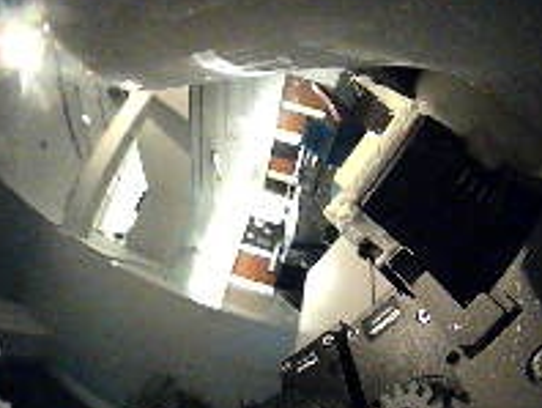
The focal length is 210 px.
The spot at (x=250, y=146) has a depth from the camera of 539 centimeters.
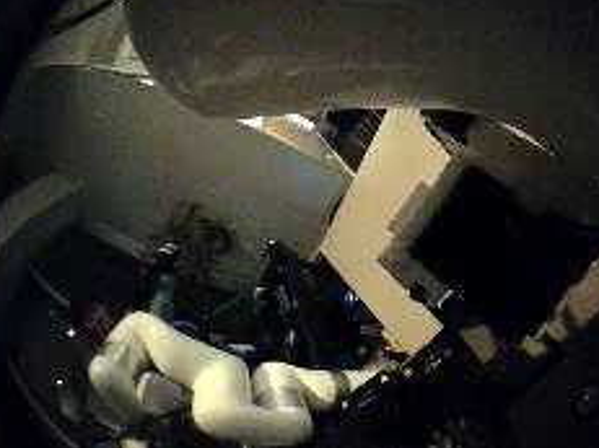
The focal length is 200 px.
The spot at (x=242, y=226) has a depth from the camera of 205 centimeters.
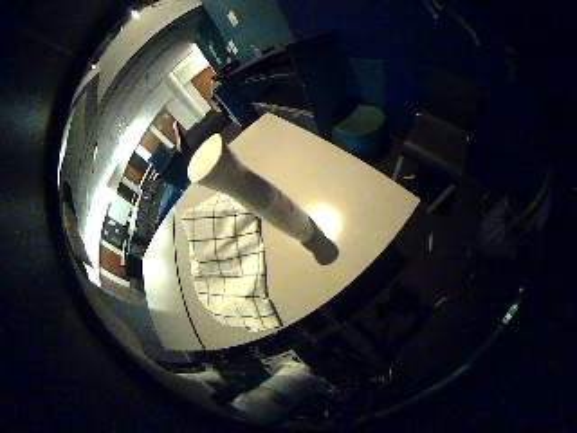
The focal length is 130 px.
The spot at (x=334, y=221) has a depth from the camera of 30 centimeters.
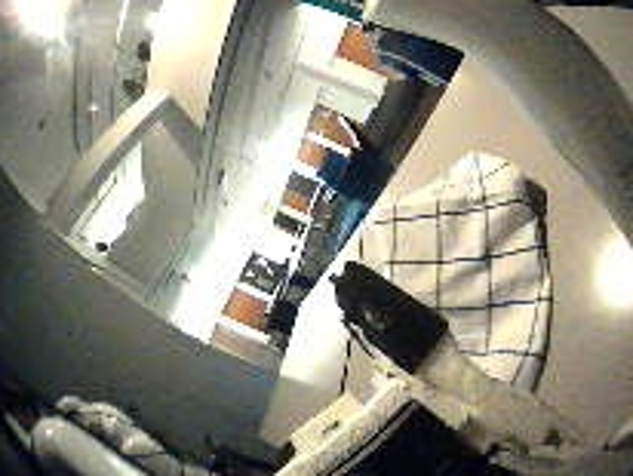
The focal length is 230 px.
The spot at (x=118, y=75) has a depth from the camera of 270 centimeters.
